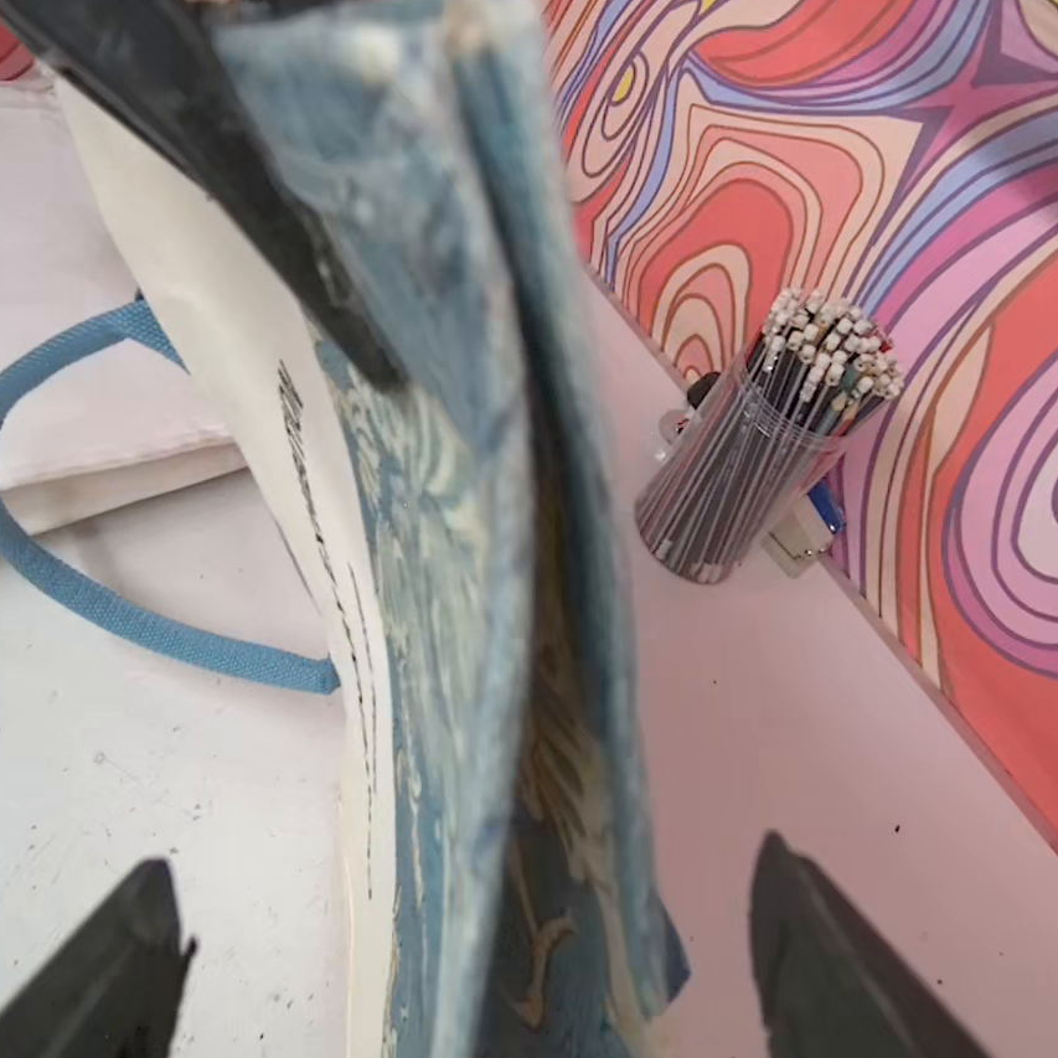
Q1. Give me the depth of the pencil cup. Measure in centimetres. Format: JSON
A1. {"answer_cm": 50.8}

Q2. Confirm or deny: the pencil cup is wider than 17 centimetres. Format: JSON
A2. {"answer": false}

